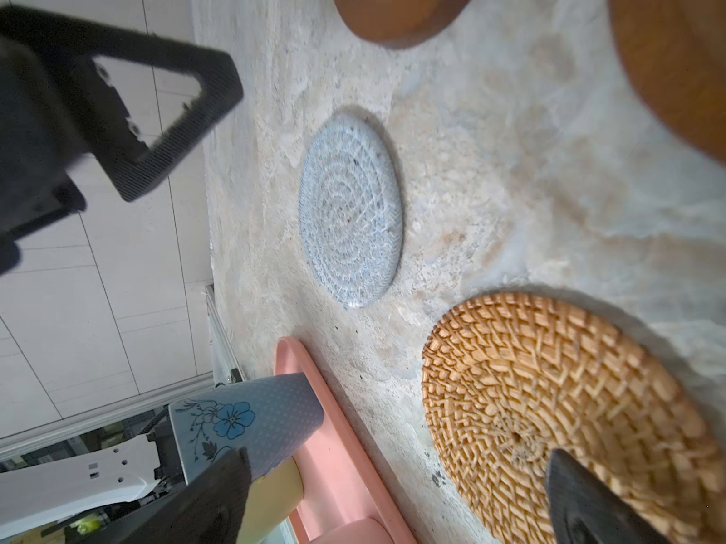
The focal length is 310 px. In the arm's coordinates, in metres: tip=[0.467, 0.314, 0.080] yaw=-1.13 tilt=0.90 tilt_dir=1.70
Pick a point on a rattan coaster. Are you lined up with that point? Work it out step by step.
Rattan coaster: at (537, 378)
Spot straight below the gripper: (483, 402)
Error right in the picture ~ 0.021 m
Error up in the picture ~ 0.019 m
Picture right, in the arm's axes = (cos(yaw), sin(yaw)) = (cos(-1.13), sin(-1.13)) = (0.427, -0.904)
Picture up, in the arm's axes = (-sin(yaw), cos(yaw)) = (0.904, 0.427)
Move = error right * picture right + error up * picture up = 0.021 * (0.427, -0.904) + 0.019 * (0.904, 0.427) = (0.026, -0.011) m
Goal = tip + move = (0.467, 0.314) + (0.026, -0.011) = (0.493, 0.303) m
Distance to move = sqrt(0.026**2 + (-0.011)**2) = 0.028 m
Lined up (within 0.02 m)? 0.028 >= 0.02, so no
